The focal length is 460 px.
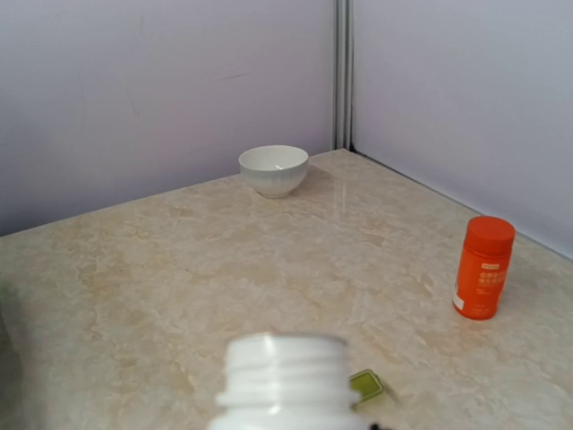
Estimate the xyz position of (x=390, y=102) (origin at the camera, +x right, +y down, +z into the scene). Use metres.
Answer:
(0.215, -0.223, 0.880)

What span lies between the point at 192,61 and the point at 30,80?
28.2 cm

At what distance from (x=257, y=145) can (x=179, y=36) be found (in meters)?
0.276

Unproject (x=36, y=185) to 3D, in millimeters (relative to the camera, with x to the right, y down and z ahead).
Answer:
(-430, -51, 740)

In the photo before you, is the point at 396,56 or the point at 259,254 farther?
the point at 396,56

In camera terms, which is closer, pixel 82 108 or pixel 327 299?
pixel 327 299

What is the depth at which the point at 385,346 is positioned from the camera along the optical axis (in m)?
0.458

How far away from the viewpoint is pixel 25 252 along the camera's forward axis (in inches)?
25.42

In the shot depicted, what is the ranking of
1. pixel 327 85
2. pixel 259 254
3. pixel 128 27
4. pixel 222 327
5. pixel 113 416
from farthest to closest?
pixel 327 85, pixel 128 27, pixel 259 254, pixel 222 327, pixel 113 416

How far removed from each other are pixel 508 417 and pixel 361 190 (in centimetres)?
48.7

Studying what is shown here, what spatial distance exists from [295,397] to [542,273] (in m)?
0.582

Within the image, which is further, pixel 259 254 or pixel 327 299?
pixel 259 254

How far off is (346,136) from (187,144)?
14.54 inches

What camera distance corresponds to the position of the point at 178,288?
1.835 ft

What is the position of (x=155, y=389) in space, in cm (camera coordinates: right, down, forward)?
(-12.2, 16.7, 41.5)

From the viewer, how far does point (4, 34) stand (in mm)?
618

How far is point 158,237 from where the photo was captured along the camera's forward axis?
0.673 meters

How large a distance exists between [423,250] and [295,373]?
56.6 cm

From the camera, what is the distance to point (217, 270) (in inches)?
23.37

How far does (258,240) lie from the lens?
0.657 metres

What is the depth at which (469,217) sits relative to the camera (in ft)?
2.282

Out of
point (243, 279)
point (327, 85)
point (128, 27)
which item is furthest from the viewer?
point (327, 85)

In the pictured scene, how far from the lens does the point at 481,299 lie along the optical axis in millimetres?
469
